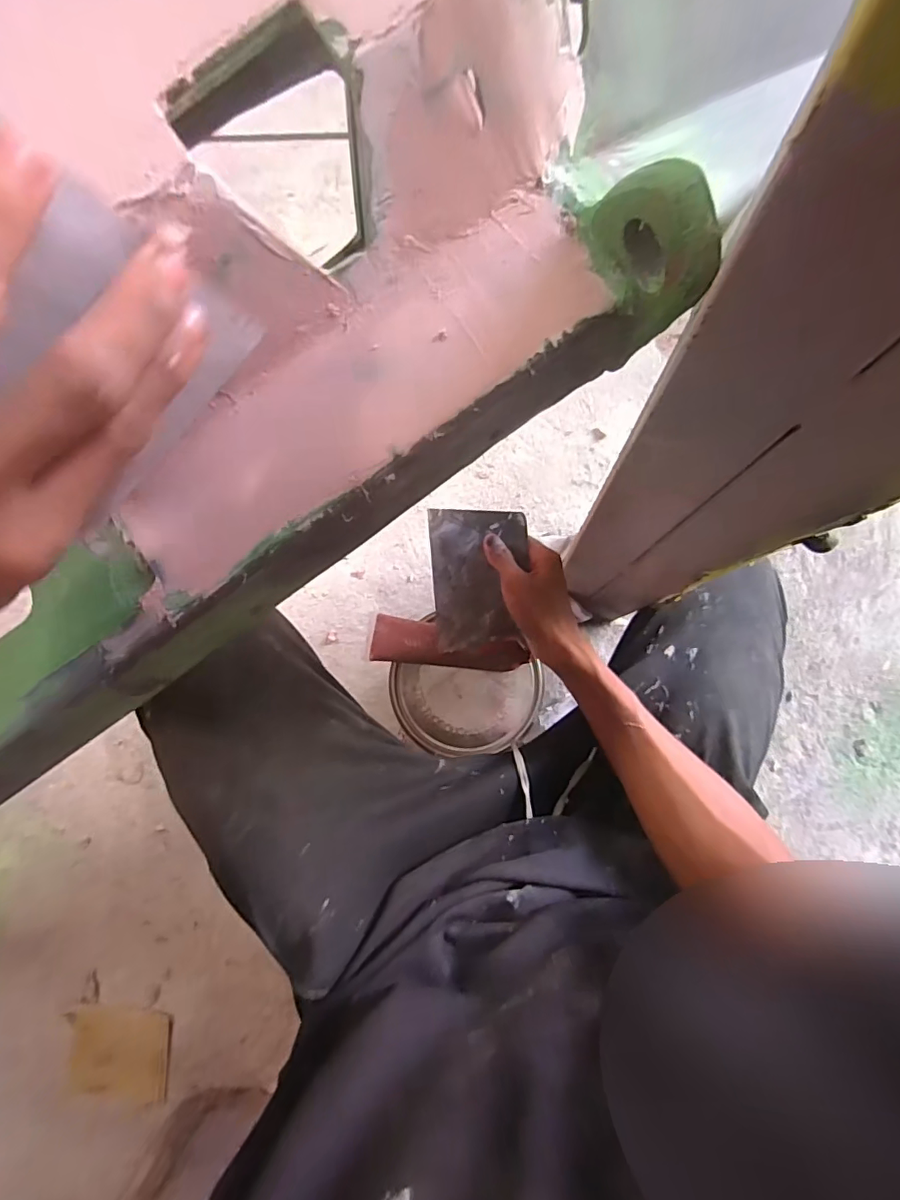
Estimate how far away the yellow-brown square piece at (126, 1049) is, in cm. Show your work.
Edge pixels: (68, 1056), (170, 1056)
True span: about 14.9 cm
Span in the image = 170 - 68 = 102 px
Focal length: about 520 px
Depth = focal length * true span / span in the image = 520 * 14.9 / 102 = 76.0 cm
